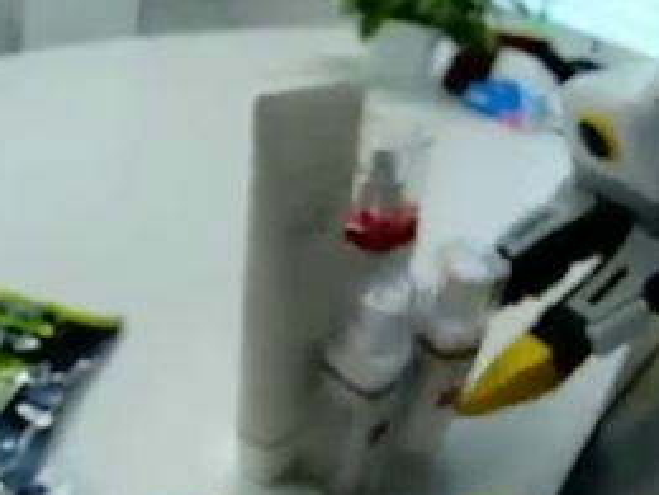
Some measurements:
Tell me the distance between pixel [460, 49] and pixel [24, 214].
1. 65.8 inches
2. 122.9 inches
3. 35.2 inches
3.
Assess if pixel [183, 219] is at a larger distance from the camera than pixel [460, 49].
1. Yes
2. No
2.
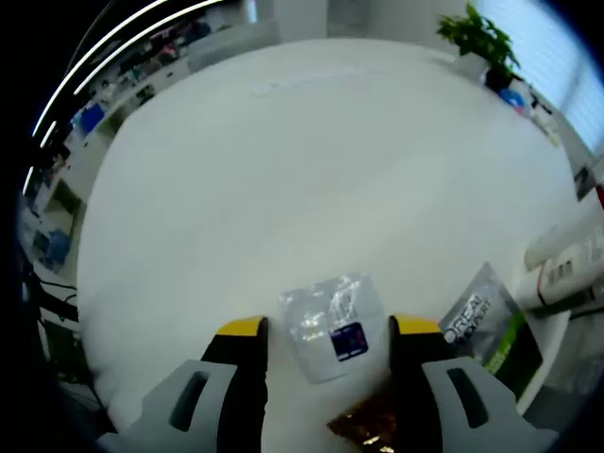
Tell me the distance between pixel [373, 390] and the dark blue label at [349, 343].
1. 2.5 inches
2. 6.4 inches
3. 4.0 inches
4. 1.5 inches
4.
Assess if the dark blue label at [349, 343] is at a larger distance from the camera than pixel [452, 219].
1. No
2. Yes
1.
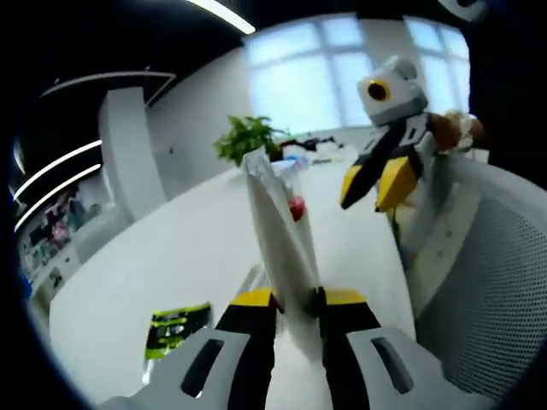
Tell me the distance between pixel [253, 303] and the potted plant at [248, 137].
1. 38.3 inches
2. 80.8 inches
1.
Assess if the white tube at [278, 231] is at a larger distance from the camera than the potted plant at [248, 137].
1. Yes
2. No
2.
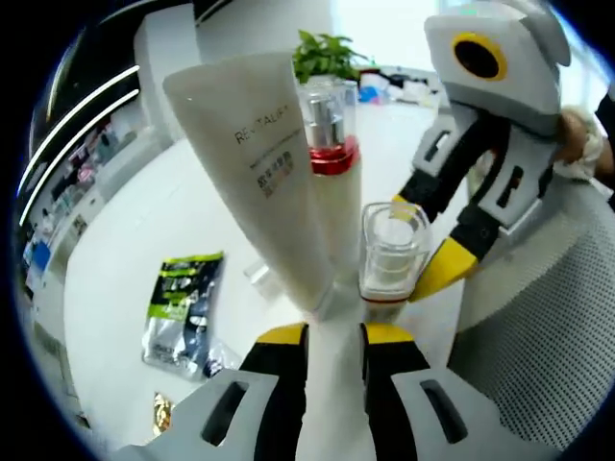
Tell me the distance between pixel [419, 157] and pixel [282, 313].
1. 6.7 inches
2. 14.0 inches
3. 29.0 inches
1.
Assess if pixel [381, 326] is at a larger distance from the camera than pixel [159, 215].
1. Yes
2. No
2.
